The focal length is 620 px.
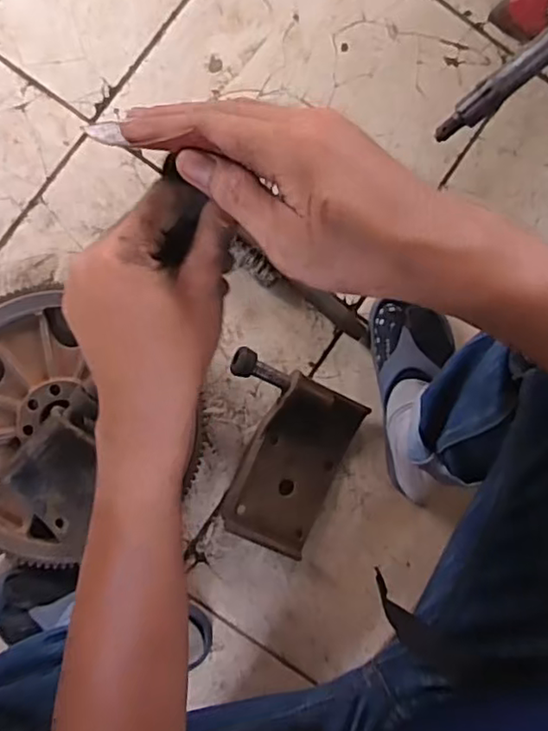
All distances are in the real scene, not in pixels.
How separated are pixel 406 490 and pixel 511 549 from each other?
0.937ft

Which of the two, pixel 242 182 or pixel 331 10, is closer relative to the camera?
pixel 242 182

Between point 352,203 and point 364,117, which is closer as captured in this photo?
point 352,203

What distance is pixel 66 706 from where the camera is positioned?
309mm

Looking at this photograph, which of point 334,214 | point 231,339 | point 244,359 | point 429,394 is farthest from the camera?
point 231,339

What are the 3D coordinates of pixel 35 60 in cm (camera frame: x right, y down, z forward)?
(-29.8, -38.2, 76.5)

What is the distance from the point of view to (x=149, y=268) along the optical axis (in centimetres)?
27.0

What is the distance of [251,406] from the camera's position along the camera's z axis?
0.768m

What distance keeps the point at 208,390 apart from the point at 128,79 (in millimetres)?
407

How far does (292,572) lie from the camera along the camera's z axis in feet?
2.472

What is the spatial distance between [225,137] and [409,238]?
8.6cm

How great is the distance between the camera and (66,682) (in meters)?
0.311

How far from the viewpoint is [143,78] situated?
2.546 ft

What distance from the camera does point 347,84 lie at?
796mm

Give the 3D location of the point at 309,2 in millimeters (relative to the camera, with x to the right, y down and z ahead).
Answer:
(47, -473, 794)

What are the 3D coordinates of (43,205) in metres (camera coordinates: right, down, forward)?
(-0.288, -0.201, 0.767)

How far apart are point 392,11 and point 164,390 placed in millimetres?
732

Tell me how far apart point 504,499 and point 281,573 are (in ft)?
1.280

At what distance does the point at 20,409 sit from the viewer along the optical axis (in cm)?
70.7

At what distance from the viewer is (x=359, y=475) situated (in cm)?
77.4

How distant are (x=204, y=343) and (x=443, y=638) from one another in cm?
33.2

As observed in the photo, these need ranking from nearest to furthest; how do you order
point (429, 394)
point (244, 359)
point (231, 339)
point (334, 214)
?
point (334, 214), point (429, 394), point (244, 359), point (231, 339)
